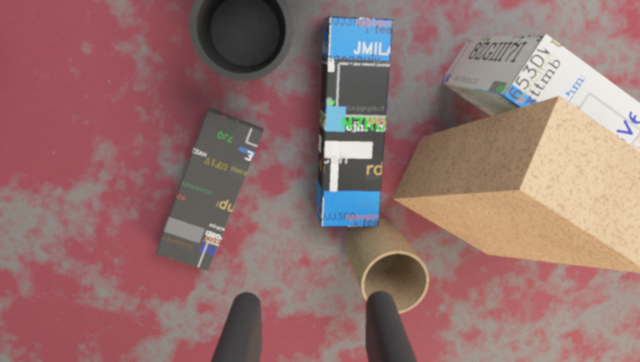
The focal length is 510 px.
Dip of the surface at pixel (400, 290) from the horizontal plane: 90 degrees
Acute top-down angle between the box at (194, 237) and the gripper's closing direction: 67 degrees
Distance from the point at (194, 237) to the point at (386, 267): 13.1cm
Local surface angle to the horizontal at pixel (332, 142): 0 degrees
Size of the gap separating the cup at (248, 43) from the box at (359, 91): 2.2cm
